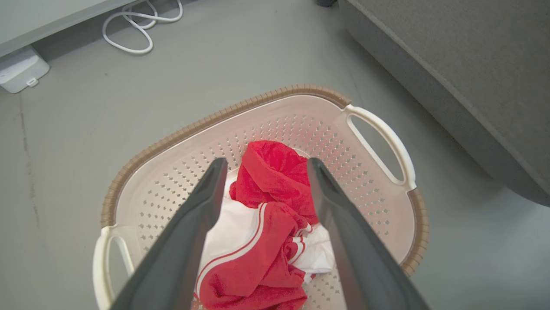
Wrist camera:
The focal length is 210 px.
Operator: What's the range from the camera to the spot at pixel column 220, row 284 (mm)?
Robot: About 216mm.
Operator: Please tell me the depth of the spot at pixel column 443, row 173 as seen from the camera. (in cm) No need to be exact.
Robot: About 39cm.
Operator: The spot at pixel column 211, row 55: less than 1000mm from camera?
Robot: Yep.
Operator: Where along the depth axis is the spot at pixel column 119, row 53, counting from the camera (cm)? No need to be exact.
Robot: About 46cm.
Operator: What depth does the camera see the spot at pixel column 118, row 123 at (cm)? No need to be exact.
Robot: About 41cm.
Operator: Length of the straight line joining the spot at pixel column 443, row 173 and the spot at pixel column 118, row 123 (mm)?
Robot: About 633mm.
